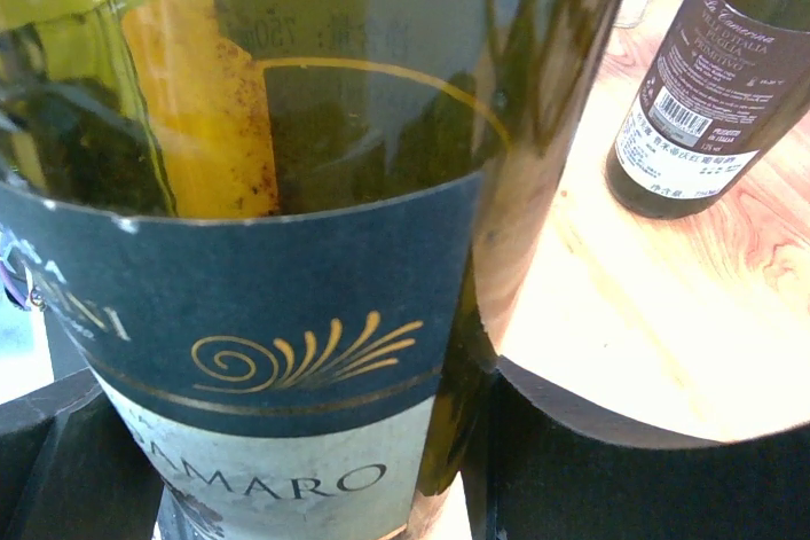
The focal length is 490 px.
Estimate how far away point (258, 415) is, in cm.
6.4
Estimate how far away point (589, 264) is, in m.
0.329
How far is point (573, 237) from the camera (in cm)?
33.8
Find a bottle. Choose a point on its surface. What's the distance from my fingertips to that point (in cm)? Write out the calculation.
Where the fingertips would meet: pixel (315, 337), depth ≈ 14.9 cm
Bottle: pixel (733, 85), depth ≈ 21.4 cm
Forward = object depth − fingertip depth = 21.4 − 14.9 = 6.5 cm
Right of the fingertips ≈ 18.1 cm
Down from the fingertips ≈ -10.2 cm
Total distance = √(forward² + right² + down²) = √(6.5² + 18.1² + (-10.2)²) = 21.8 cm
